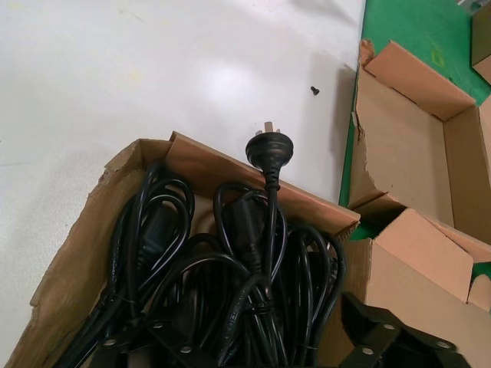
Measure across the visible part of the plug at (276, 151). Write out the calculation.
Actual span ≈ 3.2 cm
Opposite edges: (260, 169), (289, 137)
Span in the image = √((289 − 260)² + (169 − 137)²) = 43 px
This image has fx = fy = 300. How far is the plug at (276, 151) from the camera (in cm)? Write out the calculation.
Distance = focal length × actual span ÷ span in the image = 300 × 3.2 ÷ 43 = 22.3 cm
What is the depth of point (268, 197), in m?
0.215
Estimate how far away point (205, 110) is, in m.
0.308
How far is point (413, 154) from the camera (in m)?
0.418
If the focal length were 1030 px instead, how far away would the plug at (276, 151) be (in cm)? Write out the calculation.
Distance = focal length × actual span ÷ span in the image = 1030 × 3.2 ÷ 43 = 76.7 cm
